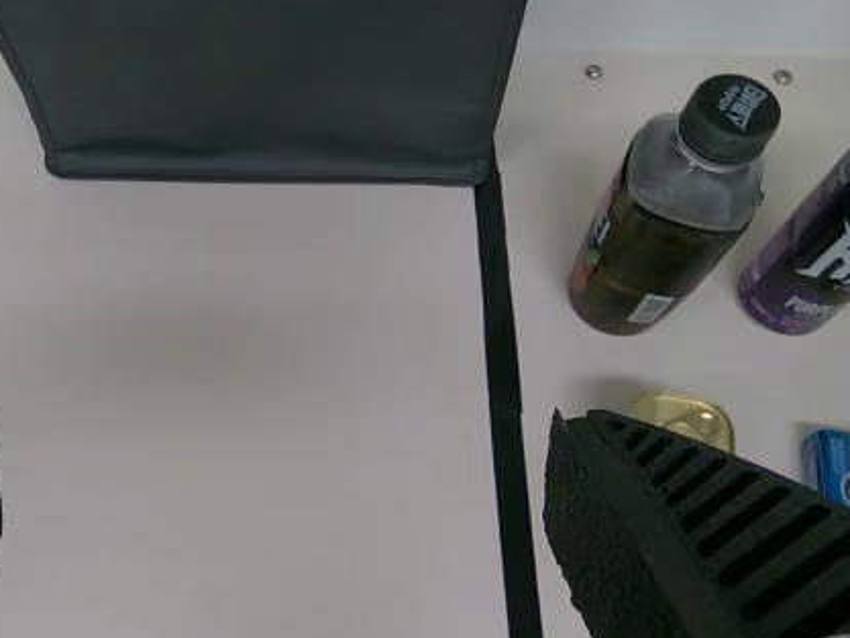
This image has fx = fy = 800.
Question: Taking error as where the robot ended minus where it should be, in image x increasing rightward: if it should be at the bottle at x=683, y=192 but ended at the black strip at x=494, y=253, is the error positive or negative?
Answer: negative

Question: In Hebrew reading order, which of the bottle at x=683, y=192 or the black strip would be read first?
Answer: the bottle

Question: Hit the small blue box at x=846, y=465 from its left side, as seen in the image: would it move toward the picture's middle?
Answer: no

